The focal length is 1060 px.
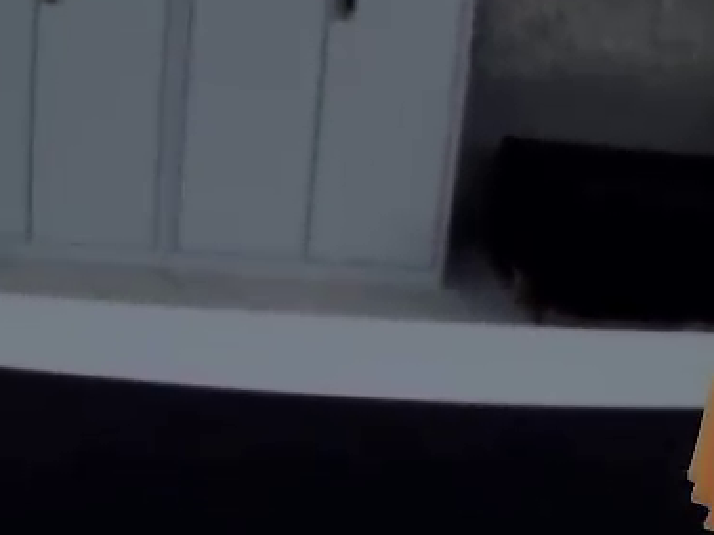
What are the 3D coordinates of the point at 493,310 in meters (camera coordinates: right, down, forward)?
(0.473, 0.150, 3.628)

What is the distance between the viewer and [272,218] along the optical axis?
3.67m

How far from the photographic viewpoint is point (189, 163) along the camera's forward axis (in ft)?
11.74

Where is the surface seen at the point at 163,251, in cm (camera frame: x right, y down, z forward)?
(-68.1, -5.5, 366.9)

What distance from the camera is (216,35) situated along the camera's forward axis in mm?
3447

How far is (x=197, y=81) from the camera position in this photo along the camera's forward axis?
349.1 centimetres

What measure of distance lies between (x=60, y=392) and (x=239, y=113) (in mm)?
2726

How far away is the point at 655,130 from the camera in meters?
4.22

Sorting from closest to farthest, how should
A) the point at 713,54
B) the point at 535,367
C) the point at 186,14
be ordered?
1. the point at 535,367
2. the point at 186,14
3. the point at 713,54

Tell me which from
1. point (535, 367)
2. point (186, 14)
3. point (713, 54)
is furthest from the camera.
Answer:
point (713, 54)

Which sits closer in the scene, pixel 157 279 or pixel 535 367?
pixel 535 367

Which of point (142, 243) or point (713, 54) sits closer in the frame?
point (142, 243)

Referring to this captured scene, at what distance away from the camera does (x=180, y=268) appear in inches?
145.46

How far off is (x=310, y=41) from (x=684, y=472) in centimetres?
281.9

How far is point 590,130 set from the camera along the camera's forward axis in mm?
4200

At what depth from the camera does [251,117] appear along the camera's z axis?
3.54 m

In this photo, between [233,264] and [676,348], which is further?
[233,264]

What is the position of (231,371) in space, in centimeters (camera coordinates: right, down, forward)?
(-12.1, 10.1, 101.7)

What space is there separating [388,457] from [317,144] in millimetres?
2811

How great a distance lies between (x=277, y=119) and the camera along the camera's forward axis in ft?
11.66

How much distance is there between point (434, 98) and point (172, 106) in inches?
35.14

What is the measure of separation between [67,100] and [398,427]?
286.3cm

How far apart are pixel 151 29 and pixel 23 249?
0.92 m
